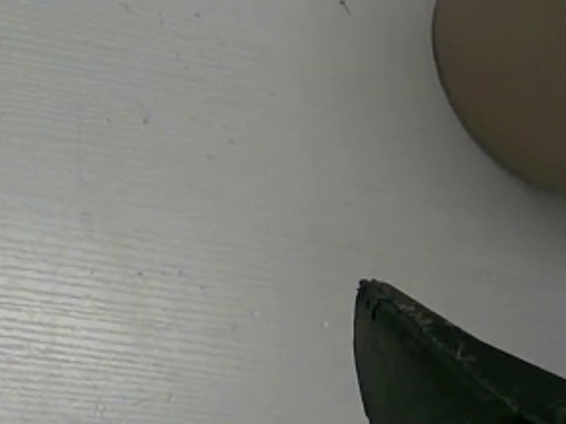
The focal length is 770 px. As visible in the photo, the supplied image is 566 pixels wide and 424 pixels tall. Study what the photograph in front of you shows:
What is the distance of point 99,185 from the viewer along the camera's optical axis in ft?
1.105

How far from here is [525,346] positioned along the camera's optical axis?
0.416 metres

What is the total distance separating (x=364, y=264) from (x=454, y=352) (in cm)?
27.9

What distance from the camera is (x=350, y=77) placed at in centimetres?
41.8

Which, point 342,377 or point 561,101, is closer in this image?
point 342,377

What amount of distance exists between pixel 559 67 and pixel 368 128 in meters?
0.094

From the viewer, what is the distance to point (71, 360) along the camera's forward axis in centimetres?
30.9

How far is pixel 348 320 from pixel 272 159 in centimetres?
8.5

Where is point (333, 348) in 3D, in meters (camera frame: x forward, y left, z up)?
(0.365, -0.022, -0.063)

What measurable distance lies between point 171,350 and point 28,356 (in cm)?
6.2

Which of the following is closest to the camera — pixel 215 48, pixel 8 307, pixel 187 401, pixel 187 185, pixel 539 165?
pixel 8 307

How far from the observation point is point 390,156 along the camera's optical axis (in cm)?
41.4

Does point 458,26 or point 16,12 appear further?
point 458,26

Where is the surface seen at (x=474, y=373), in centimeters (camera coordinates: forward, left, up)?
(10.1, -2.3, -2.0)

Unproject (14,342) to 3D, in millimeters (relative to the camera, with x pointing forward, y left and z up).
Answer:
(301, 108, -53)

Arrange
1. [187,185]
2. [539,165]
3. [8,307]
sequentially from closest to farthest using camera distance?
[8,307] < [187,185] < [539,165]

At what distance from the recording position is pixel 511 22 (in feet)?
1.350

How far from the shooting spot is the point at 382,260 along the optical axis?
1.288 feet

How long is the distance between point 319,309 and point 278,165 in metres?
0.072

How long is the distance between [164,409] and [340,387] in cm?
8.6

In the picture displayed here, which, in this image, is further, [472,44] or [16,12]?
[472,44]

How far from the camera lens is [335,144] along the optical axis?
1.313 feet

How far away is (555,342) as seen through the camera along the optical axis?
42.5 cm
